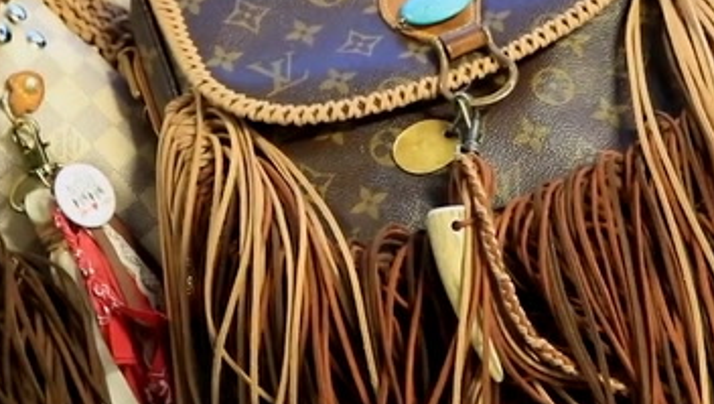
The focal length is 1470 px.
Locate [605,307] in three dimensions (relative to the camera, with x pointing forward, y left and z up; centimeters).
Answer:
(61, -10, -4)

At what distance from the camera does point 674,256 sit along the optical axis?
606mm

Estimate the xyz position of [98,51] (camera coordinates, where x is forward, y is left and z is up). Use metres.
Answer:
(0.73, 0.13, 0.07)

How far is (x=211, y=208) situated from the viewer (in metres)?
0.64

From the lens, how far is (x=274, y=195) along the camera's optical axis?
634 mm

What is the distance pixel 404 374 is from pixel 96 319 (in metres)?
0.16

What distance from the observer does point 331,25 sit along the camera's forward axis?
0.67 metres

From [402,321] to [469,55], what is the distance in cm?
12

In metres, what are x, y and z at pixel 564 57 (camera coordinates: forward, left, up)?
(0.66, -0.09, 0.06)

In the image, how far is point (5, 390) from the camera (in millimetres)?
687

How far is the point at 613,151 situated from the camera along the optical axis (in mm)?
641

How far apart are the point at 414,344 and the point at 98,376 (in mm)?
159

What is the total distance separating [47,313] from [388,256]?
167mm

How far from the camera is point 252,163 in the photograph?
0.64m

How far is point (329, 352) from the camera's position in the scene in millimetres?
624

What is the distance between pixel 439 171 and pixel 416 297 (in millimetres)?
60

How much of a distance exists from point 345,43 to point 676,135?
15cm

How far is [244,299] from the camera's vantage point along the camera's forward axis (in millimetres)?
625
